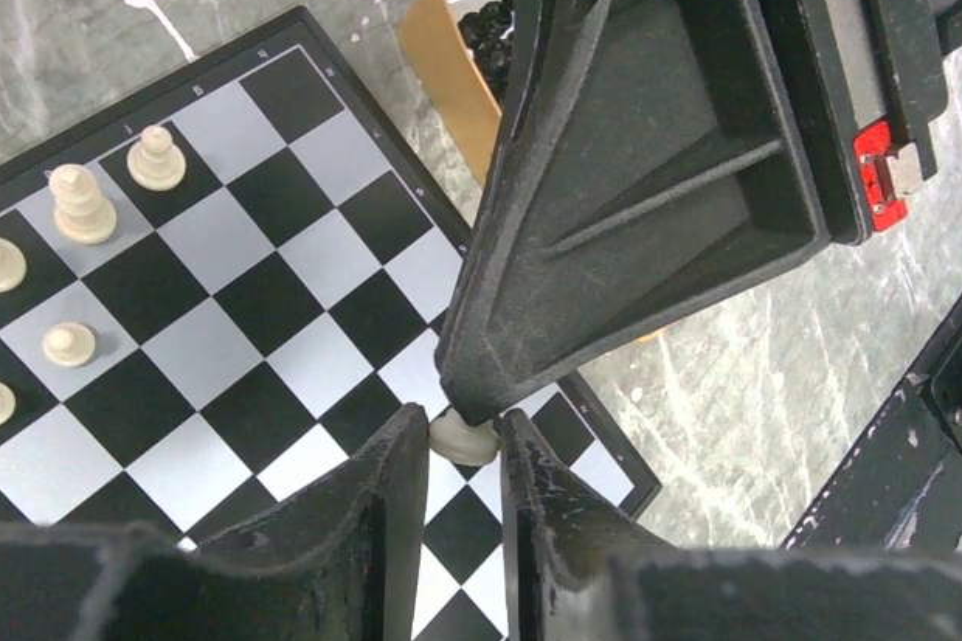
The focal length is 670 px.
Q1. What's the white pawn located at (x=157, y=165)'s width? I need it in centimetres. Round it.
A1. 2 cm

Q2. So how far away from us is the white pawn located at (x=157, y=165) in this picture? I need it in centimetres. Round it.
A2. 24 cm

